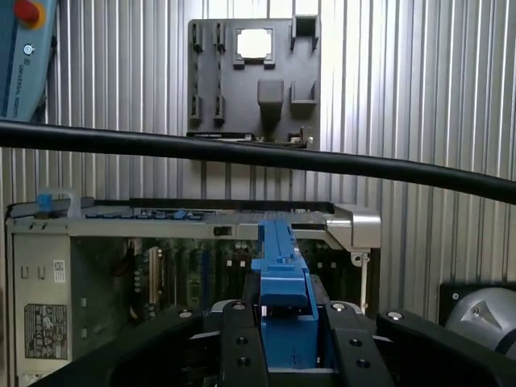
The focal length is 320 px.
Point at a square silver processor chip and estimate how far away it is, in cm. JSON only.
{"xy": [253, 42], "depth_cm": 47.5}
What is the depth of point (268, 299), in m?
0.112
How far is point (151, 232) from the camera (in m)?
0.345
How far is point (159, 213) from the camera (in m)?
0.495
